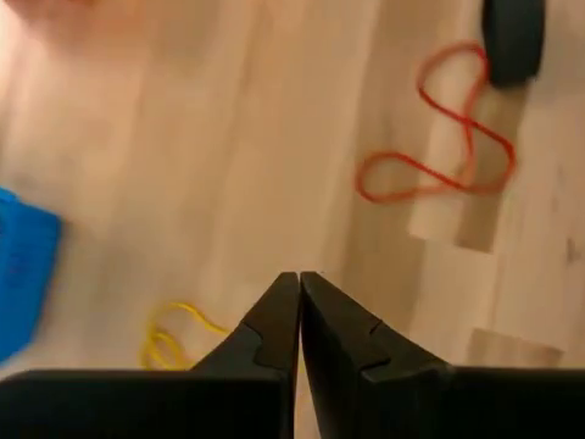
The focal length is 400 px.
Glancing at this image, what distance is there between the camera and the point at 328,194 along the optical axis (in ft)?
0.746

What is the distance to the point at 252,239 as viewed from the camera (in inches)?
9.08

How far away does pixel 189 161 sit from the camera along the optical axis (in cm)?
23.7

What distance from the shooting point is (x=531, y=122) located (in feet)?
0.716

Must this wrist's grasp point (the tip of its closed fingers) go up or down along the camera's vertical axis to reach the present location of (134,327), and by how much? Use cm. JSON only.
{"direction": "down", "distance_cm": 4.6}

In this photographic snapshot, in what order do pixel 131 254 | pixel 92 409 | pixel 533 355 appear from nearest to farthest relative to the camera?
pixel 92 409
pixel 533 355
pixel 131 254

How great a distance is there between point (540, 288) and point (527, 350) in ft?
0.109

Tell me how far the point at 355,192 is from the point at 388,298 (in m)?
0.061

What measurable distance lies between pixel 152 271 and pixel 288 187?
0.318ft

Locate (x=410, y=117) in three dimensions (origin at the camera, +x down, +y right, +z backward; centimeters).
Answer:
(-5.7, 6.5, -22.5)

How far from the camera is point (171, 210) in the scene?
0.777ft

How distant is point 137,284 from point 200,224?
55mm

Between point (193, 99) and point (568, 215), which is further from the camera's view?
point (193, 99)

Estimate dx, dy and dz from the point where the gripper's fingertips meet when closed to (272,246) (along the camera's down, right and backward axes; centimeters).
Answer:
(-0.4, -1.5, -11.9)

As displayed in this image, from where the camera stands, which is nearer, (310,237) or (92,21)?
(310,237)

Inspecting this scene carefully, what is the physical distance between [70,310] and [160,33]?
0.605ft

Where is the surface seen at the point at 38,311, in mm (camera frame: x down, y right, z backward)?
(59, -162, -240)

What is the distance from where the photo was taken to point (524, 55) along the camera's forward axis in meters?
0.207

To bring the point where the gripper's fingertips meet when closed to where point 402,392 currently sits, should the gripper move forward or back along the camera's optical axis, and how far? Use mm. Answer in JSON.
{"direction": "back", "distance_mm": 63}

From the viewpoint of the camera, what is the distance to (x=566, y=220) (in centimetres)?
21.4

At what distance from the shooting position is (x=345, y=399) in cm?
6.7

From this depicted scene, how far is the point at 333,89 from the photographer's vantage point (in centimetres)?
23.1

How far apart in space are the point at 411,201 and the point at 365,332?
163 mm

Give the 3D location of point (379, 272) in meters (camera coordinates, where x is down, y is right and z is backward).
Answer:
(0.029, 0.048, -0.222)

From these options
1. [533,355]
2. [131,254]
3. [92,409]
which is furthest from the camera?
[131,254]

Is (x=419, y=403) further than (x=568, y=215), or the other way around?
(x=568, y=215)

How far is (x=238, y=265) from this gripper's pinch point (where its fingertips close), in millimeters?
126
